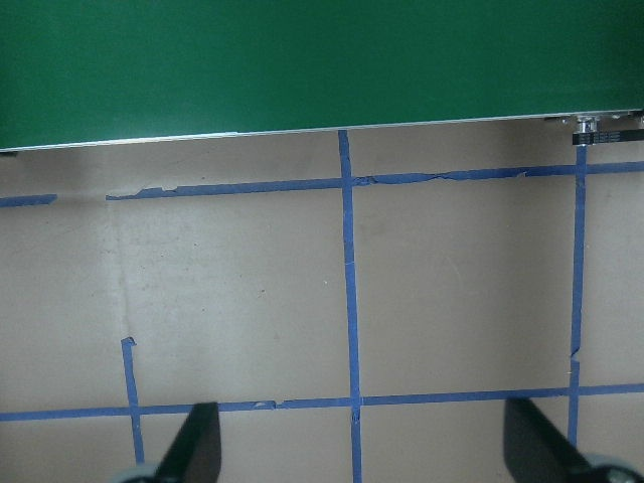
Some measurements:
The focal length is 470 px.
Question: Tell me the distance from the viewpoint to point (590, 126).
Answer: Its depth is about 17.2 inches.

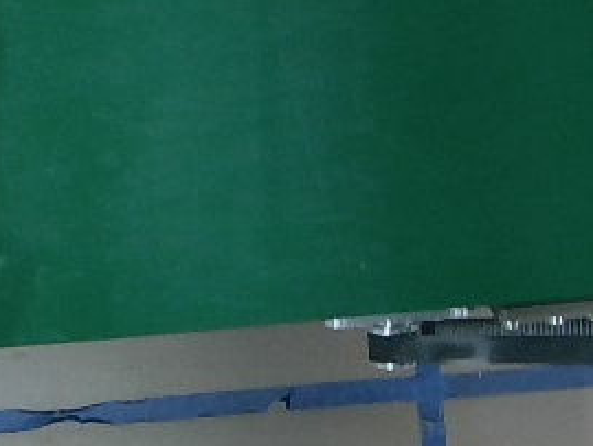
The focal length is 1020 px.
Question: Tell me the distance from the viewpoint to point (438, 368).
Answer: Its depth is about 16.4 inches.

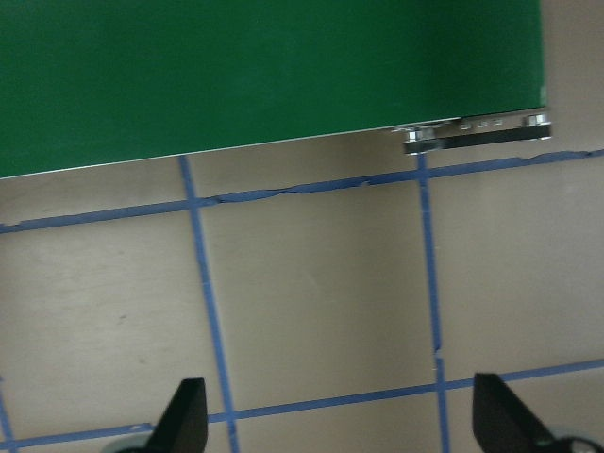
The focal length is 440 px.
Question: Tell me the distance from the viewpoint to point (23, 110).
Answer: Its depth is about 14.4 inches.

